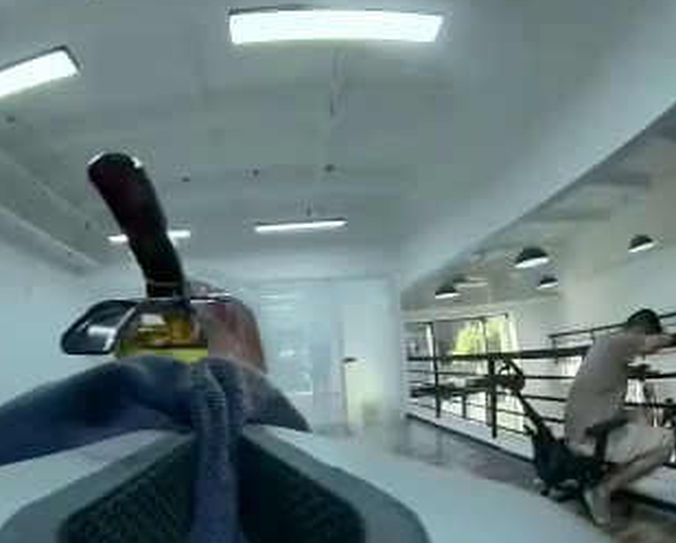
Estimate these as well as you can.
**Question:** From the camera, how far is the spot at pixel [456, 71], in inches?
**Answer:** 126.0 in

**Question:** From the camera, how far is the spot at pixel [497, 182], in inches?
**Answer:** 132.3 in

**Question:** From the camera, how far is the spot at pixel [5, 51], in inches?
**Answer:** 60.5 in

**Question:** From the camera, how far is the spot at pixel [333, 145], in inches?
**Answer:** 166.5 in

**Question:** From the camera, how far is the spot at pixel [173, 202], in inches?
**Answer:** 188.6 in

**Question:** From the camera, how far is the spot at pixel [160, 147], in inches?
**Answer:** 140.1 in

